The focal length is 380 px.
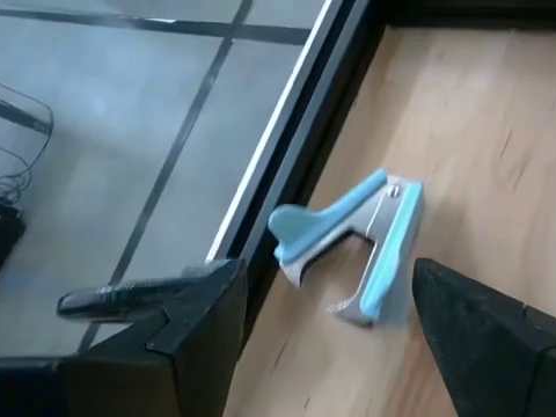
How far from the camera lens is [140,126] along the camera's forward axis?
1.92 m

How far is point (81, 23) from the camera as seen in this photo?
2.72 m

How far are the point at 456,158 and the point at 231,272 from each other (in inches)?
3.66

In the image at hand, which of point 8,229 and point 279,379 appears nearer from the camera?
point 279,379

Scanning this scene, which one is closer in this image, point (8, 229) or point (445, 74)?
point (445, 74)

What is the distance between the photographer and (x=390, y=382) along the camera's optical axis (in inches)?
5.01

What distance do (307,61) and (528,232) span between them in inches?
4.30

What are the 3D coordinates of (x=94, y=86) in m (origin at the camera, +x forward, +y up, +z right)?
(2.334, 0.738, -1.103)

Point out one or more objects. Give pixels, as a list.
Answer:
- blue stapler remover (388,250)

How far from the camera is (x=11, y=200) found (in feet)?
7.83

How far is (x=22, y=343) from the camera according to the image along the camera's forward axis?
6.432 feet

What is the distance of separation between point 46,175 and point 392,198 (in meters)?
2.64

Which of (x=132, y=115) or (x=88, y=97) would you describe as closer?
(x=132, y=115)

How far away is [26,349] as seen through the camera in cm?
193.4

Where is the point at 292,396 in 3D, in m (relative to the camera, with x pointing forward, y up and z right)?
(0.146, -0.073, 0.006)

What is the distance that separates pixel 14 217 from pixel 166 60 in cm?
128.2

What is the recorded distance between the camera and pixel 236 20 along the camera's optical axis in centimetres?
171.6

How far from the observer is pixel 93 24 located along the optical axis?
8.547ft
